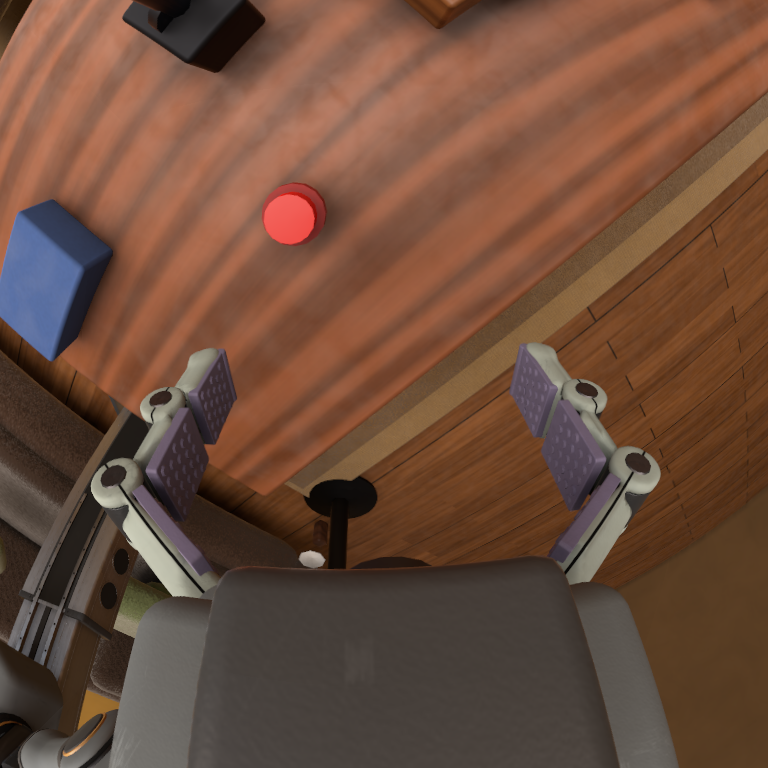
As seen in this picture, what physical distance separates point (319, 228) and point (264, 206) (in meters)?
0.04

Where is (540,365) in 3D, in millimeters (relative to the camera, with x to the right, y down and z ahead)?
(53, -6, 122)

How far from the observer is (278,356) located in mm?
369

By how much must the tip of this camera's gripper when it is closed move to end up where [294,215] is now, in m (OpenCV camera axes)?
(-0.057, -0.110, 0.102)

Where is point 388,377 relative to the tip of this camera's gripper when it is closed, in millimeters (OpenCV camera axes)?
(8, -1, 248)

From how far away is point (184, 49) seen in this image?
159 millimetres

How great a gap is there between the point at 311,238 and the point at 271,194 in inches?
1.77

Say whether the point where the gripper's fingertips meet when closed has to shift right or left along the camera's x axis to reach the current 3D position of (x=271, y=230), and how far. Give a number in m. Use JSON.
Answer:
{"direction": "left", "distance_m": 0.075}

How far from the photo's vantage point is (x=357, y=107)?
24.1cm

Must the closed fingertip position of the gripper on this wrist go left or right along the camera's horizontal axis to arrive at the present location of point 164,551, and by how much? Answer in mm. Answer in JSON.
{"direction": "left", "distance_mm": 41}

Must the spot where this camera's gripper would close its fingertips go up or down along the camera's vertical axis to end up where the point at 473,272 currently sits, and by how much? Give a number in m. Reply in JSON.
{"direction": "up", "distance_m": 0.093}

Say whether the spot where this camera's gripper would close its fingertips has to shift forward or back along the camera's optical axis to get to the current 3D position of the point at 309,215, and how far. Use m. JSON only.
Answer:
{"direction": "forward", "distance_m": 0.103}

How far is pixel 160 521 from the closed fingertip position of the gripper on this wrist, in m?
0.09

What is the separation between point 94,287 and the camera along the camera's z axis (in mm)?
298

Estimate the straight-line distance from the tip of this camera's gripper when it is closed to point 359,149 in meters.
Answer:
0.21

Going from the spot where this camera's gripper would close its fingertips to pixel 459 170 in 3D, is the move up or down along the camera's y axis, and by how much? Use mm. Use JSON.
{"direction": "up", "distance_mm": 165}

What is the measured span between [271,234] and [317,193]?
44mm

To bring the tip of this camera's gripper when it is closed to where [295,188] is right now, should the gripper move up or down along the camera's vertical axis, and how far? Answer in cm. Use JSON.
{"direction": "up", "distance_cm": 13.3}

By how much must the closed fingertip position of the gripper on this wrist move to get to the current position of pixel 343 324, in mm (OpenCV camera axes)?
(-33, -49, 212)

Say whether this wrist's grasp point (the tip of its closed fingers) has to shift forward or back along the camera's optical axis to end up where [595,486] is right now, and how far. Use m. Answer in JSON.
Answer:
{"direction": "back", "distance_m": 0.041}
